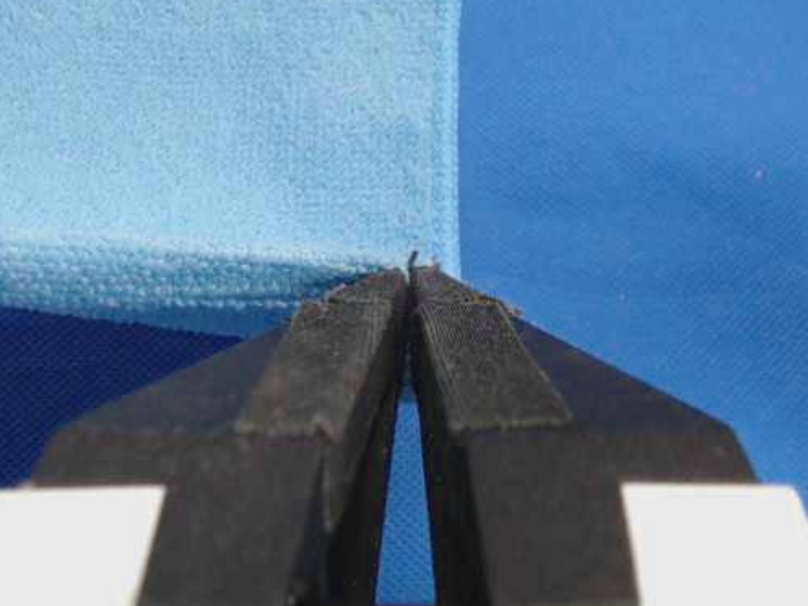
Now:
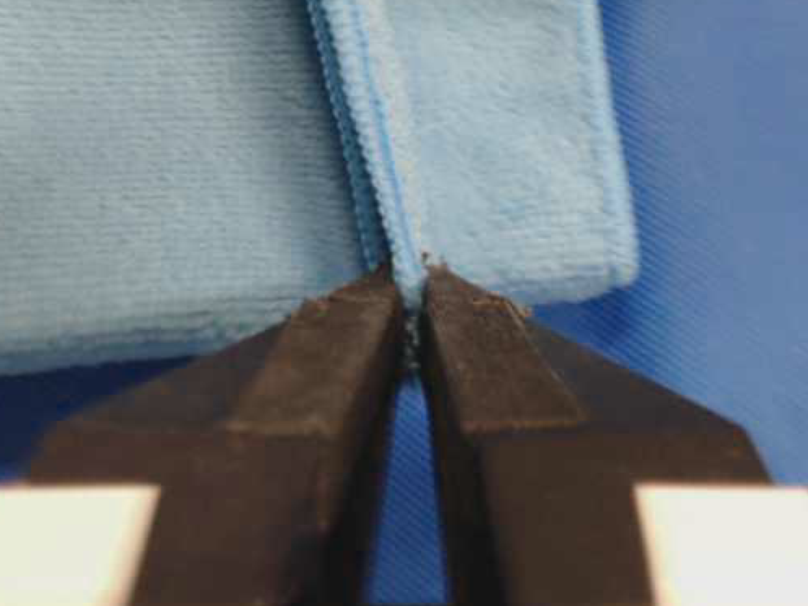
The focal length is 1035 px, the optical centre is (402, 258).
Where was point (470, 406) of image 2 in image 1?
on the gripper
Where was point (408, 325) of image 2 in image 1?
moved
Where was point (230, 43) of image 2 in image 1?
out of view
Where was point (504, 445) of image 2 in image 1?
on the gripper
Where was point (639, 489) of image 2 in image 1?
on the gripper
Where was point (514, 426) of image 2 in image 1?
on the gripper
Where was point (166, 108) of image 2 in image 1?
out of view
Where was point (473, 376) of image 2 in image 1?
on the gripper
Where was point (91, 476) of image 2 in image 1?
on the gripper
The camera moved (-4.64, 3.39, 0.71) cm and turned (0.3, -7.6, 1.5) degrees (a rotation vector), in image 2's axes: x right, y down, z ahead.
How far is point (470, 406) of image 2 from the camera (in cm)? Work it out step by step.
Same point in image 1: it moves with the camera, so can't triangulate
Estimated depth ≈ 10.0 cm
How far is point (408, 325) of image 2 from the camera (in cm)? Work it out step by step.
Same point in image 1: it moved, so can't triangulate
Estimated depth ≈ 14.8 cm
